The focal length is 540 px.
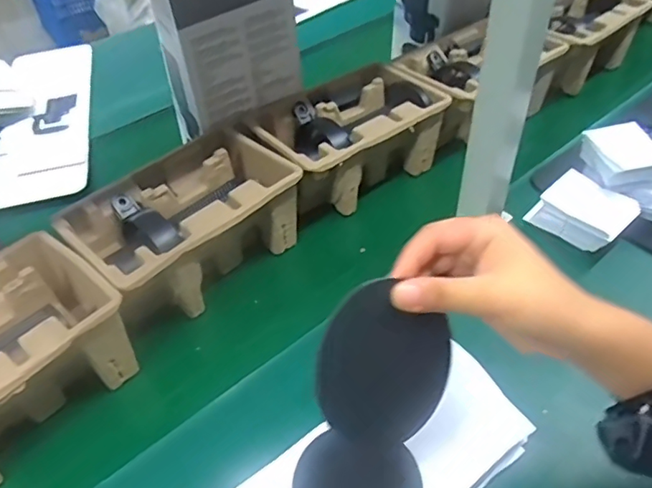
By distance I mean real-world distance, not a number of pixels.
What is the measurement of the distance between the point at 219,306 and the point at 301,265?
4.51 inches

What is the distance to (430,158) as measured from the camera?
2.327 ft

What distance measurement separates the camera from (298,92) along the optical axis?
678mm

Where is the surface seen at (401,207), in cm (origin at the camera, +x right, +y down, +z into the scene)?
(10.2, -5.0, 72.5)

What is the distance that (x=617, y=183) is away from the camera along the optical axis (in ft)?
1.947

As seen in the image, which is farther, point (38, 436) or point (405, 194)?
point (405, 194)

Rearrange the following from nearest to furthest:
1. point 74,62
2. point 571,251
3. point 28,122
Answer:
point 571,251 → point 28,122 → point 74,62

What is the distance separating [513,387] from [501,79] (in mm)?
285

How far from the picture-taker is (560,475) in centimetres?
47.8

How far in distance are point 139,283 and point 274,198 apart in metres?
0.169

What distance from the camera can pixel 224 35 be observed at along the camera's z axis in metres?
0.595

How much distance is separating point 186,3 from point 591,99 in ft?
2.181

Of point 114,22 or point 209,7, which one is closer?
point 209,7

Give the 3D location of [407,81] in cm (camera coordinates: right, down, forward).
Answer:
(10.6, -21.2, 69.7)

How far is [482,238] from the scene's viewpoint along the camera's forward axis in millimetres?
307

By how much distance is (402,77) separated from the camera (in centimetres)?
70.6

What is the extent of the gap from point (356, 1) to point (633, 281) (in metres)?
0.911

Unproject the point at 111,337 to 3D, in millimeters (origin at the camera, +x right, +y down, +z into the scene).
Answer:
(-189, 82, 472)

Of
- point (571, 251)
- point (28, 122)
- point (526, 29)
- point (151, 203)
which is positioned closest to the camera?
point (526, 29)

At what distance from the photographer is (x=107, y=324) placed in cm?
46.0

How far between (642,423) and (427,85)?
19.03 inches

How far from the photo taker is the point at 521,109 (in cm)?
53.2

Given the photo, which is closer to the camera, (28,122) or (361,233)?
(361,233)
